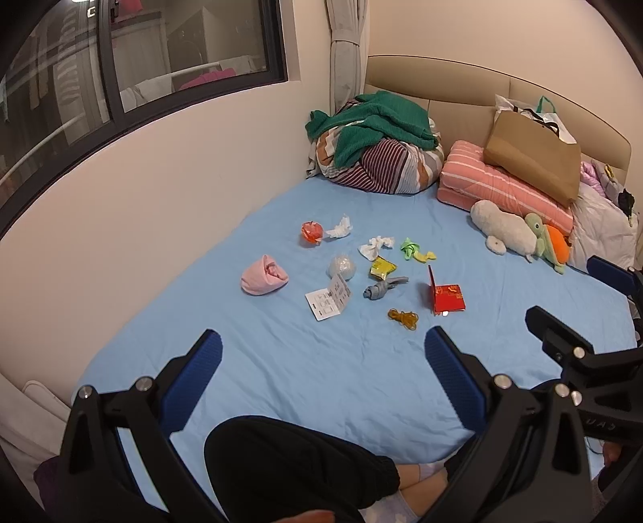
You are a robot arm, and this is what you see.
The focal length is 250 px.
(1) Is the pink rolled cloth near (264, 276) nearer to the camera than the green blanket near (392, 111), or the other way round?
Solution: The pink rolled cloth.
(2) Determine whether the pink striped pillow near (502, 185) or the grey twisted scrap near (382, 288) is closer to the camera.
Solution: The grey twisted scrap.
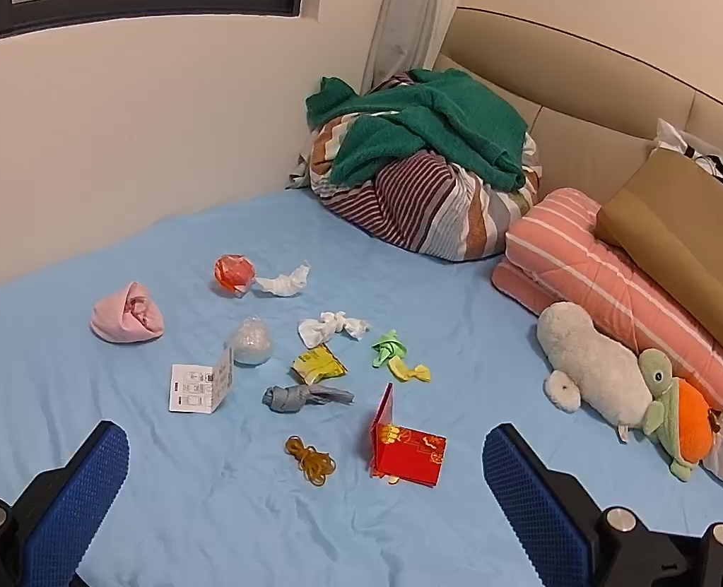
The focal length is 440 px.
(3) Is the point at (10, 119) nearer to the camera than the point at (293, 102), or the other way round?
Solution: The point at (10, 119).
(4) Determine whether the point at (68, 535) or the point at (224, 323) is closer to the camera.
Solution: The point at (68, 535).
